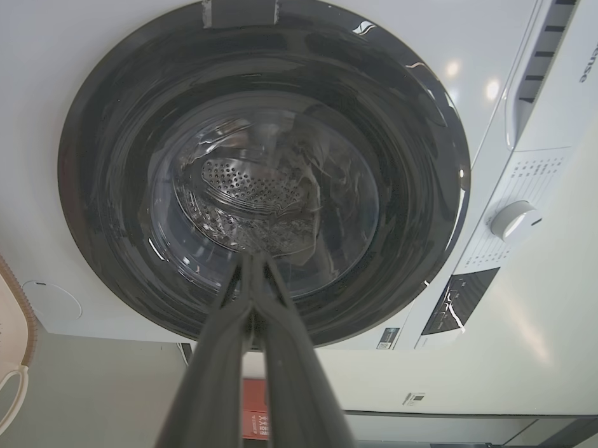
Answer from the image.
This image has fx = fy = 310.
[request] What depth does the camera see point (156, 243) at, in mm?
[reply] 414 mm.
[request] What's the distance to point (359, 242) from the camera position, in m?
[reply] 0.446 m.
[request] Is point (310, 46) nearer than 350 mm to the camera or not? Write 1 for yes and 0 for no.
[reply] 1
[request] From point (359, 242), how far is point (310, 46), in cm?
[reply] 26.1 cm.
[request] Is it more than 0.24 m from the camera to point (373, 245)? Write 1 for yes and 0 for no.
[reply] 1
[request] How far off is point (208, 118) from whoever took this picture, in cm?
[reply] 33.1 cm.
